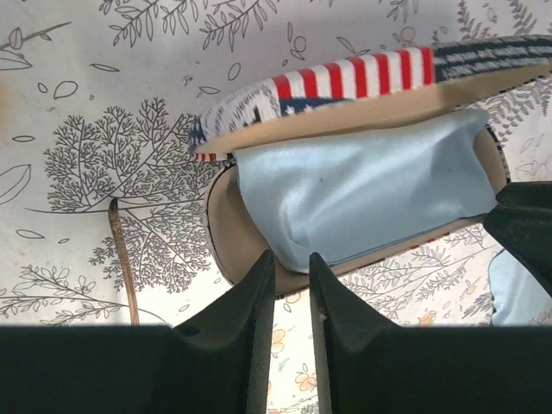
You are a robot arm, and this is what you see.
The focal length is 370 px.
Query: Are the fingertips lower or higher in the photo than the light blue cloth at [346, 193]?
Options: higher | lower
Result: lower
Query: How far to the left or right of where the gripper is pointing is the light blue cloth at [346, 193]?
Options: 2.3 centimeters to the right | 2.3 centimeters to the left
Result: 2.3 centimeters to the right
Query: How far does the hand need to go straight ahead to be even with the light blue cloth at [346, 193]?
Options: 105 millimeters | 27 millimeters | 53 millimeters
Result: 27 millimeters
